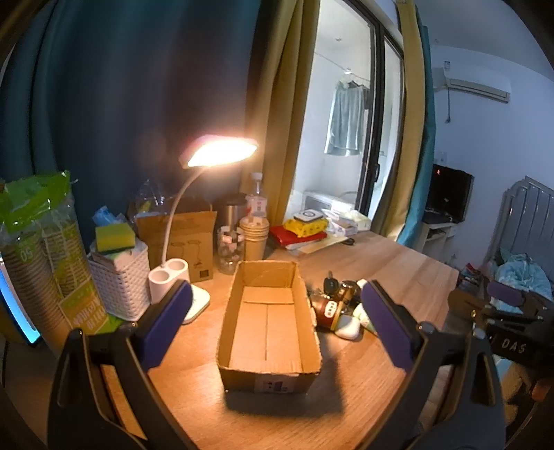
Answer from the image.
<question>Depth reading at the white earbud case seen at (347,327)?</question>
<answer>33.0 cm</answer>
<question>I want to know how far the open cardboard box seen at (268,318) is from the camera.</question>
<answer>36.6 cm</answer>
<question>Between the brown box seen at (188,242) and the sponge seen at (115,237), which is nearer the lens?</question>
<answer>the sponge</answer>
